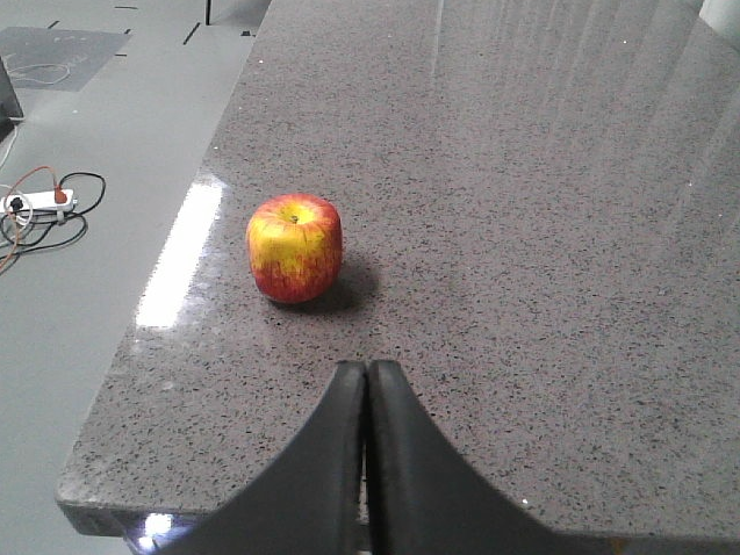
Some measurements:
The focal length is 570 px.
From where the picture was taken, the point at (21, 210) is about 1.782 m away.
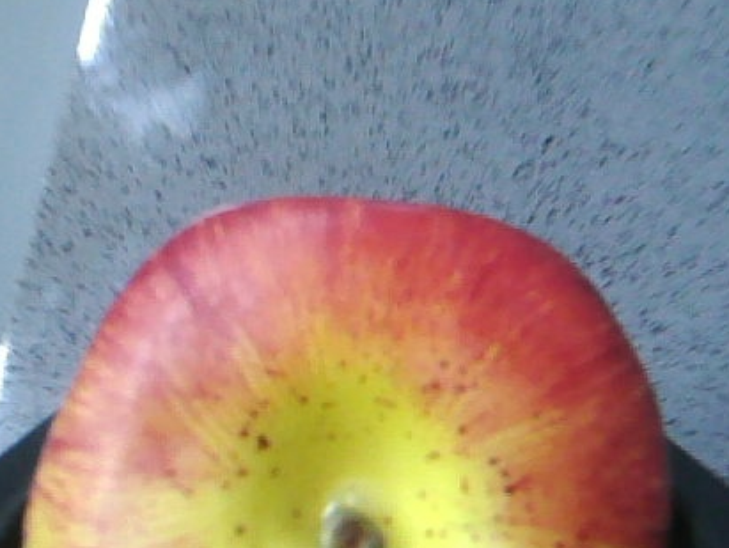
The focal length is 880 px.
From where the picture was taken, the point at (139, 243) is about 0.311 m away.
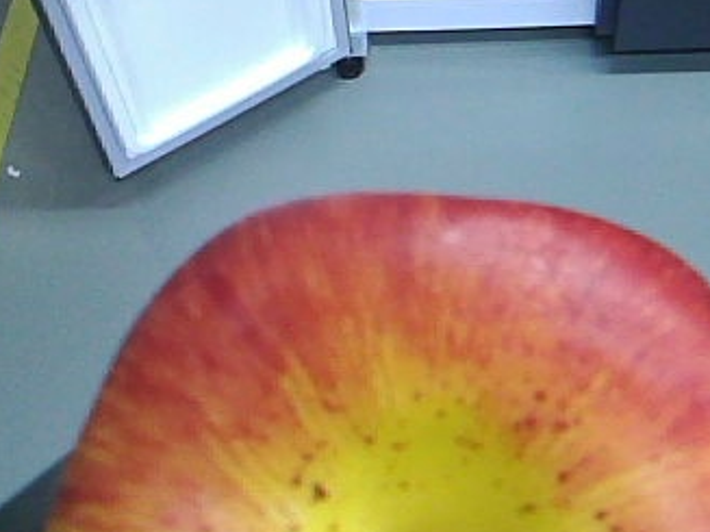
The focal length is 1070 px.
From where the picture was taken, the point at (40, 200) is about 1.511 m away.
